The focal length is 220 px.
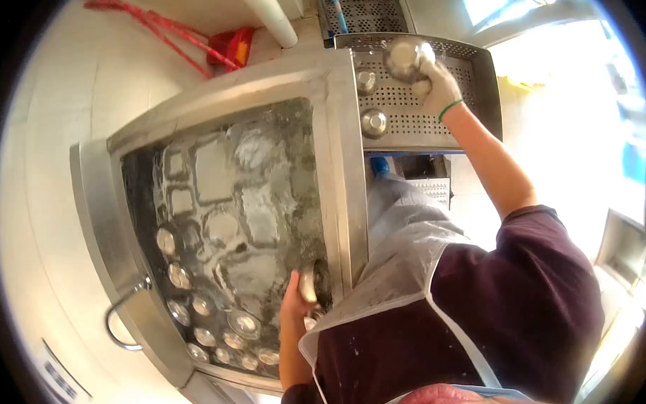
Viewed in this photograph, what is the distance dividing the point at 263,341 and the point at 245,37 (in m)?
1.529

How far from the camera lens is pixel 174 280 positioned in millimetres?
523

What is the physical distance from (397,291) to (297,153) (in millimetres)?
302

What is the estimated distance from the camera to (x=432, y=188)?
1177mm

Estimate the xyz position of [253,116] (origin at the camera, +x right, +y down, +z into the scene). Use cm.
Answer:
(-13.3, -16.5, 38.5)

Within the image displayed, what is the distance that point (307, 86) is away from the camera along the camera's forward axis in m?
0.347

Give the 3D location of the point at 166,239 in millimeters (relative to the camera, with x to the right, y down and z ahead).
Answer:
(-443, 100, 495)

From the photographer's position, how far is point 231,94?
363 millimetres

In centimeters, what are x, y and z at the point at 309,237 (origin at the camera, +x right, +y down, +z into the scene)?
(-2.9, 7.1, 44.2)

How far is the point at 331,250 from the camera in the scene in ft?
1.382

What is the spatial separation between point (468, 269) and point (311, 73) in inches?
14.85

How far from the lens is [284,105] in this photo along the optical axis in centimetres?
36.8

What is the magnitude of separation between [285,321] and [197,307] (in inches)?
13.83

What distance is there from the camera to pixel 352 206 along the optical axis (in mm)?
385

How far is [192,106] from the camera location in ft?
1.241

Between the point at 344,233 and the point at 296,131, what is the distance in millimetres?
209

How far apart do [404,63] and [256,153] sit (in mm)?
342

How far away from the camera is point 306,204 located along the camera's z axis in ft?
1.446
